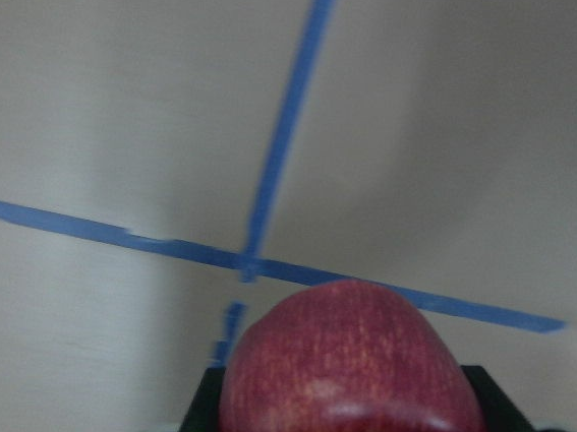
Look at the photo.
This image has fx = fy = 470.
Going straight from the surface at 400,400 to the surface at 482,249 covers 6.1 in.
The direct distance between the surface at 30,374 and the surface at 221,218 works out to 5.5 in.
Measured in 3D, the distance from the surface at 428,10 to the surface at 343,162 is 3.3 in.
Seen from the camera, the surface at 400,400 lies at a depth of 4.9 in.
Comparing the surface at 428,10 and the surface at 30,374, the more distant object is the surface at 30,374.
Measured from the camera, the surface at 482,249 is 10.0 in away.
The depth of the surface at 279,343 is 5.5 in.
The z-distance from the camera to the surface at 221,218 is 9.7 in.
